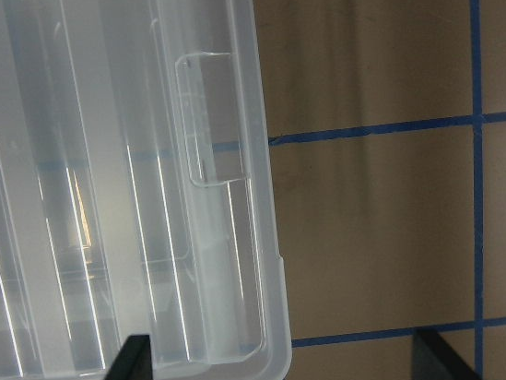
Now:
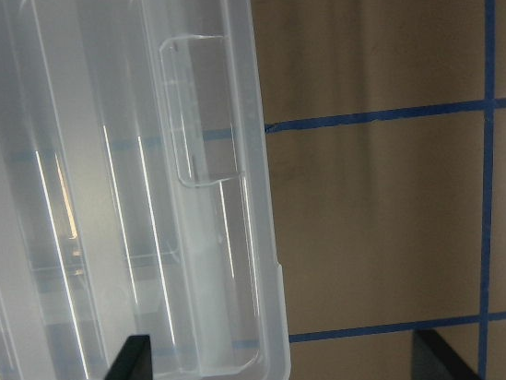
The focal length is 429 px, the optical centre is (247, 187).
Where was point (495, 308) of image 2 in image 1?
[489, 314]
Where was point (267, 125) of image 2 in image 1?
[270, 138]
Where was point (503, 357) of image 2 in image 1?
[500, 362]
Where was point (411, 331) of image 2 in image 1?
[410, 335]
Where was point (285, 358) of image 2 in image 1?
[286, 344]
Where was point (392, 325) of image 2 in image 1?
[391, 329]
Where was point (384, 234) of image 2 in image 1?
[382, 241]
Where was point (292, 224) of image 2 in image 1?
[295, 231]
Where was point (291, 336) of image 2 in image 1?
[294, 338]
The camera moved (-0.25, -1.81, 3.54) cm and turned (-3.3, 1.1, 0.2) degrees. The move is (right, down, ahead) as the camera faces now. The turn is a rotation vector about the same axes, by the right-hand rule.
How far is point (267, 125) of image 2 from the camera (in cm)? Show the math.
In image 1: (270, 138)
Lens distortion: small
Without the rotation = (270, 138) rotated by (3.3, -1.1, -0.2) degrees = (262, 113)
Parallax in y = 113 - 125 = -12 px
Pixels from centre = 113 - 187 = -74 px
Depth = (focal length * move down - pixels from centre * move ahead) / parallax = (429 * (-1.81) - (-74) * 3.54) / (-12) = (-776.49 - (-261.96)) / (-12) = -514.53 / (-12) = 42.9 cm
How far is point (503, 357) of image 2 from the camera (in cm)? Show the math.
In image 1: (500, 362)
Lens distortion: small
Without the rotation = (500, 362) rotated by (3.3, -1.1, -0.2) degrees = (484, 331)
Parallax in y = 331 - 357 = -26 px
Pixels from centre = 331 - 187 = 144 px
Depth = (focal length * move down - pixels from centre * move ahead) / parallax = (429 * (-1.81) - 144 * 3.54) / (-26) = (-776.49 - 509.76) / (-26) = -1286.25 / (-26) = 49.5 cm
